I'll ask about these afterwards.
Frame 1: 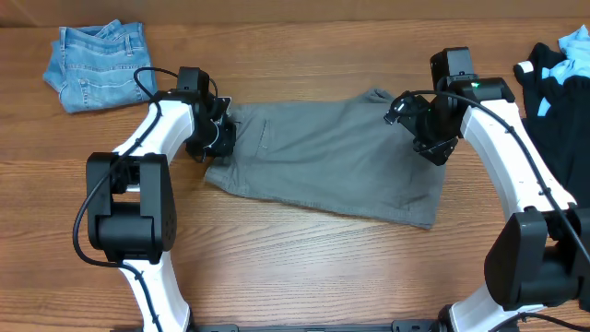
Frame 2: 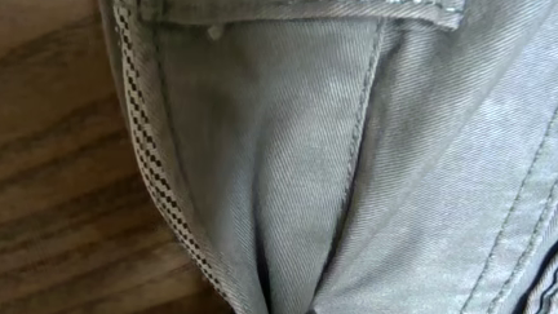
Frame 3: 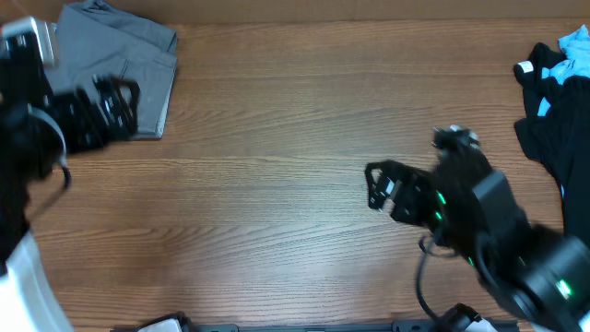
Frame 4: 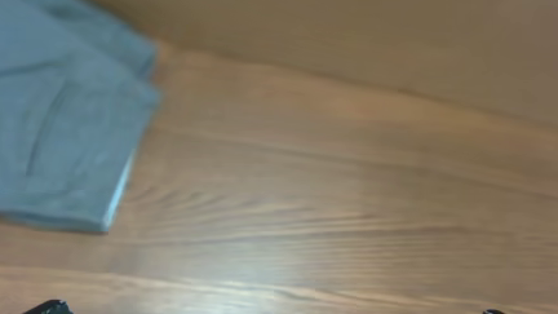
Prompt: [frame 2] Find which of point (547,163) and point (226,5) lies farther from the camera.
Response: Point (547,163).

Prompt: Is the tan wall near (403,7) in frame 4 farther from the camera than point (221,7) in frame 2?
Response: Yes.

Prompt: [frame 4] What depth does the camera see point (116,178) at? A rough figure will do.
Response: 503 mm.

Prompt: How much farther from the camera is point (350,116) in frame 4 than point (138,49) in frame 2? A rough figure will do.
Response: 645 mm.

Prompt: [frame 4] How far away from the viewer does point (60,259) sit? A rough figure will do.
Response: 485 mm.

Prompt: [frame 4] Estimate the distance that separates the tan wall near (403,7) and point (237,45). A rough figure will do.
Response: 257 mm.

